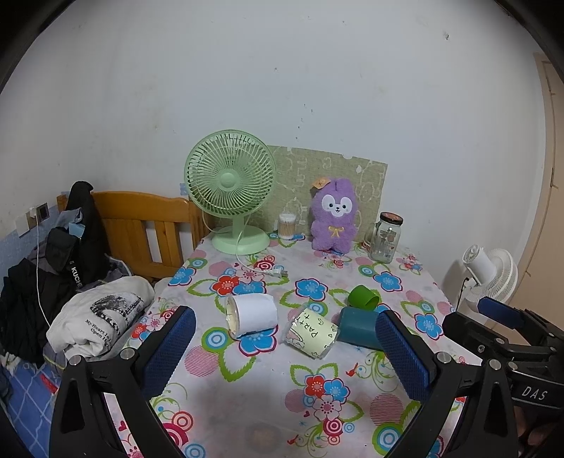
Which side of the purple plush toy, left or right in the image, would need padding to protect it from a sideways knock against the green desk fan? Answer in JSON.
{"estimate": "left"}
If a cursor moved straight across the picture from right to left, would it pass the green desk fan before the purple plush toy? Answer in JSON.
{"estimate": "no"}
